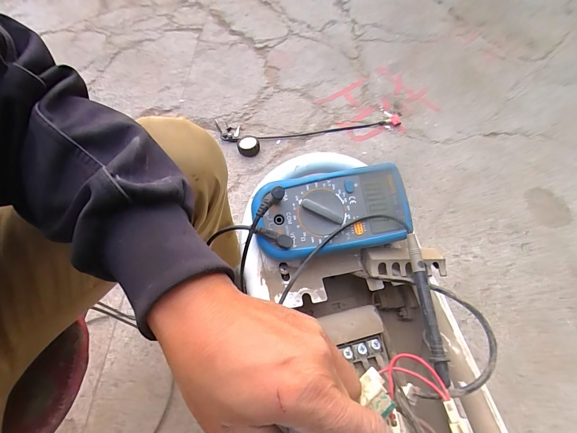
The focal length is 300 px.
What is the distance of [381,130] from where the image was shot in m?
1.056

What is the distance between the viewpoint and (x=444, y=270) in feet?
0.905

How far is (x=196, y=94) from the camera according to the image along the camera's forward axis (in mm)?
1201

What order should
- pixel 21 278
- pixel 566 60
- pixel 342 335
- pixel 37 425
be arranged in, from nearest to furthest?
1. pixel 342 335
2. pixel 21 278
3. pixel 37 425
4. pixel 566 60

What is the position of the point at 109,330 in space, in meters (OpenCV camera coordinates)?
(-0.420, 0.268, 0.713)

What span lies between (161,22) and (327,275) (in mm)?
1599

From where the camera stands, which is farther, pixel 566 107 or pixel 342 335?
pixel 566 107

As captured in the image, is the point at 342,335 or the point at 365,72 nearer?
the point at 342,335

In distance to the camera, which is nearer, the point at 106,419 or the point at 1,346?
the point at 1,346

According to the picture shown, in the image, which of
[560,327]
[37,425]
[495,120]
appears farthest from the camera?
[495,120]

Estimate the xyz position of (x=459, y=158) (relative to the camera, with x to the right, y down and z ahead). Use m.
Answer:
(0.549, -0.185, 0.972)

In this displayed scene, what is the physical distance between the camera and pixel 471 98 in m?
1.121

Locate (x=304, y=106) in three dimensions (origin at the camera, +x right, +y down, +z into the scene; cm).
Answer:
(5.8, -40.6, 112.4)

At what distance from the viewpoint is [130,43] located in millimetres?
1391

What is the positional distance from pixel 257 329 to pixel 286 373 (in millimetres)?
30

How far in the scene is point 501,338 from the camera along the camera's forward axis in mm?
692

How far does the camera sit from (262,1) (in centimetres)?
159.5

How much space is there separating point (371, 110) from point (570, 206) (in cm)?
66.7

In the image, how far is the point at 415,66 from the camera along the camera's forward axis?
4.124ft

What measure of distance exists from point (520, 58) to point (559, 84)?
0.671 ft

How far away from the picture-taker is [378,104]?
1.125 metres

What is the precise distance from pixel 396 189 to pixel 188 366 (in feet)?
0.687

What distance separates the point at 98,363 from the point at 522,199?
46.80 inches
